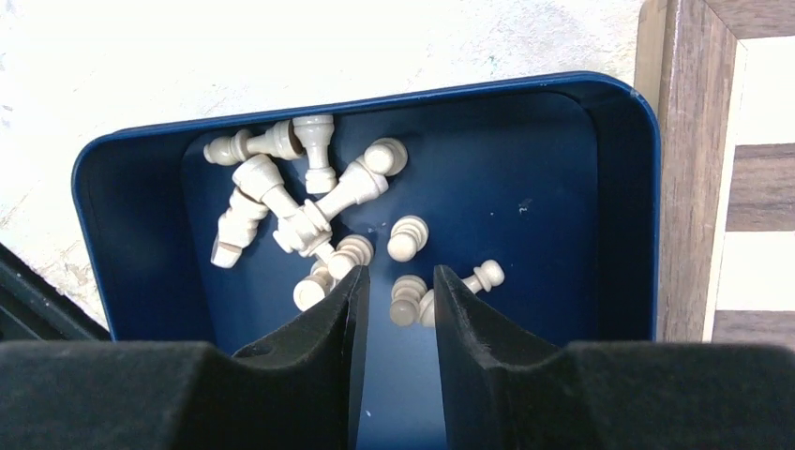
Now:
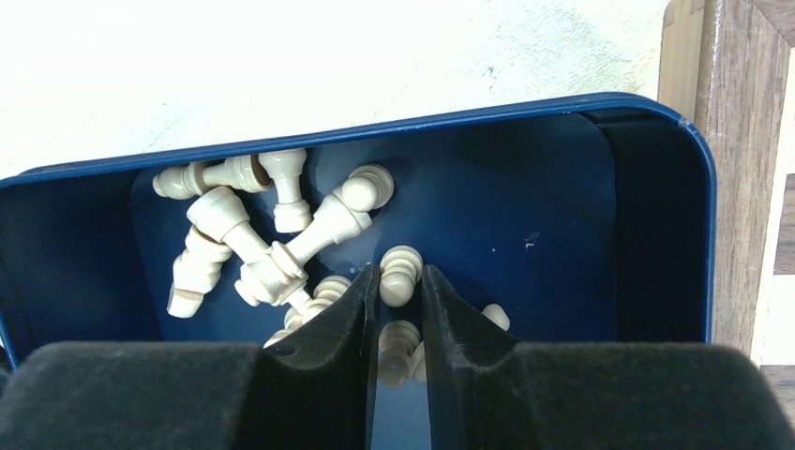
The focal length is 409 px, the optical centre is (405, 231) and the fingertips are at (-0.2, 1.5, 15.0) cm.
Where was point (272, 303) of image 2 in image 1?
[302, 252]
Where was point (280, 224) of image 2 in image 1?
[311, 186]
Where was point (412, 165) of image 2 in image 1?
[422, 138]
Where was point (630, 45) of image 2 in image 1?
[611, 38]
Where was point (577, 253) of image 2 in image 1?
[563, 218]
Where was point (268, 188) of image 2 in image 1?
[301, 156]
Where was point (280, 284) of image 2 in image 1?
[311, 235]
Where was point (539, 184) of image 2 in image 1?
[531, 156]
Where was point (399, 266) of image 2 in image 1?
[407, 229]
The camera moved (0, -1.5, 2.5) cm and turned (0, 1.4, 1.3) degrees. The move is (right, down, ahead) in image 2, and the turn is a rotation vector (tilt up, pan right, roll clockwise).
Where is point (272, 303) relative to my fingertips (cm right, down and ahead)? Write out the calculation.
In image 1: (302, 252)
Lens distortion: small
With the camera's turn undone = (302, 252) rotated by (0, -1.4, -1.3) degrees = (292, 255)
Disparity in y = 255 − 303 = -48 px
Pixels from centre = 255 − 231 = 24 px
Depth = (focal length × move down − pixels from centre × move ahead) ÷ disparity = (409 × (-1.5) − 24 × 2.5) ÷ (-48) = (-613.5 − 60) ÷ (-48) = -673.5 ÷ (-48) = 14.0 cm
Right of the camera = (x − centre x) × depth ÷ focal length = (272 − 405) × 14.0 ÷ 409 = -4.6 cm
Down from the camera = (y − centre y) × depth ÷ focal length = (303 − 231) × 14.0 ÷ 409 = 2.5 cm
Offset = (right, down, depth) − fingertips = (-4.6, 2.5, 14.0) − (-0.2, 1.5, 15.0) = (-4.4, 1.0, -1.0) cm
Would the fingertips close on that exact spot? maybe
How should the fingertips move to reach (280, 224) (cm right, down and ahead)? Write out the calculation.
In image 1: (311, 186)
Lens distortion: small
With the camera's turn undone = (311, 186) rotated by (0, -1.4, -1.3) degrees = (299, 188)
Disparity in y = 188 − 224 = -36 px
Pixels from centre = 188 − 231 = -43 px
Depth = (focal length × move down − pixels from centre × move ahead) ÷ disparity = (409 × (-1.5) − (-43) × 2.5) ÷ (-36) = (-613.5 − (-107.5)) ÷ (-36) = -506 ÷ (-36) = 14.1 cm
Right of the camera = (x − centre x) × depth ÷ focal length = (280 − 405) × 14.1 ÷ 409 = -4.3 cm
Down from the camera = (y − centre y) × depth ÷ focal length = (224 − 231) × 14.1 ÷ 409 = -0.2 cm
Offset = (right, down, depth) − fingertips = (-4.3, -0.2, 14.1) − (-0.2, 1.5, 15.0) = (-4.1, -1.7, -0.9) cm
Would the fingertips close on that exact spot? maybe
